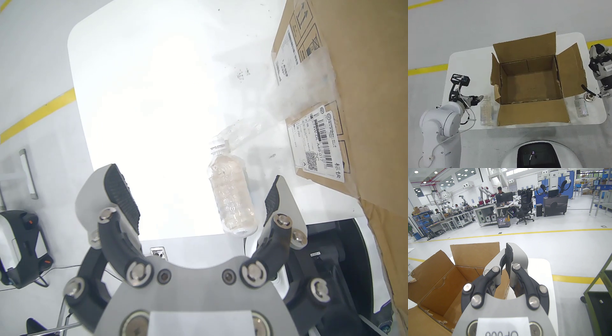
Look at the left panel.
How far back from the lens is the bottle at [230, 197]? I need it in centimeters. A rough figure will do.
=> 28 cm or so.
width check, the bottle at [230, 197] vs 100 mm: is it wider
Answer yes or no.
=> No
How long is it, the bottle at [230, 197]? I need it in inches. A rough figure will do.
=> 7 in, roughly.
